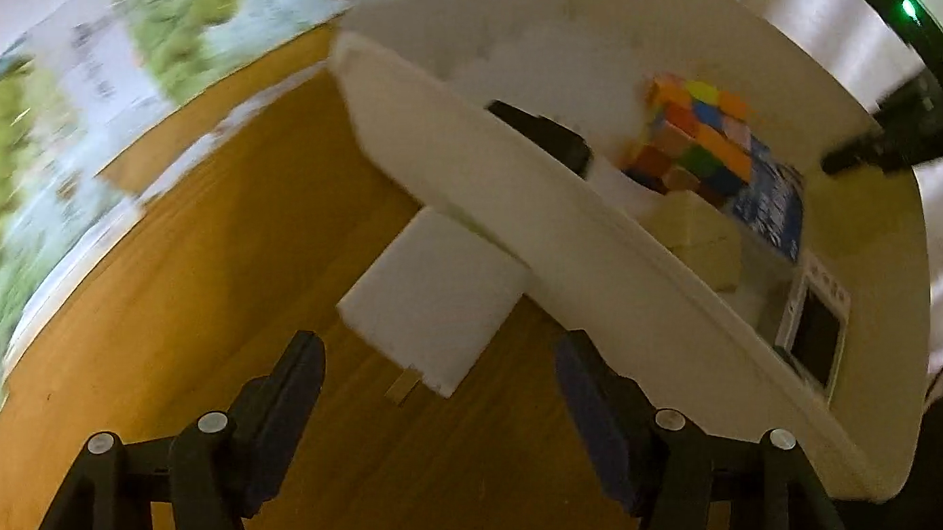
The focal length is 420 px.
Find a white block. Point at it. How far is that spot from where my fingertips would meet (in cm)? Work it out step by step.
Where the fingertips would meet: at (436, 339), depth ≈ 13.1 cm
White block: at (430, 304), depth ≈ 14.8 cm
Ahead = object depth − fingertip depth = 14.8 − 13.1 = 1.7 cm
Right of the fingertips ≈ -0.2 cm
Down from the fingertips ≈ -0.8 cm
Total distance = √(ahead² + right² + down²) = √(1.7² + (-0.2)² + (-0.8)²) = 1.9 cm
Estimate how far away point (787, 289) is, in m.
0.162
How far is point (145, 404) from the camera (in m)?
0.145
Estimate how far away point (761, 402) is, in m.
0.091
